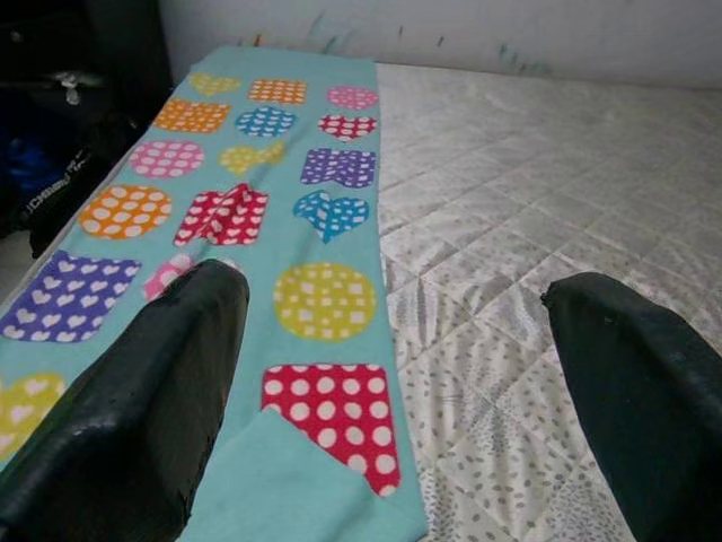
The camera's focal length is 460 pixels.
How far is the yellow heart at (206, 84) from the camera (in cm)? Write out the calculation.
Real size: about 10.6 cm
Edge pixels: (190, 82), (234, 89)
Apparent size = sqrt((234 - 190)^2 + (89 - 82)^2) = 45 px
Distance = focal length * real size / apparent size = 460 * 10.6 / 45 = 108.4 cm
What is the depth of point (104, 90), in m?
1.086
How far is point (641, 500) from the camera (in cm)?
7.2
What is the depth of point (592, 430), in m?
0.087
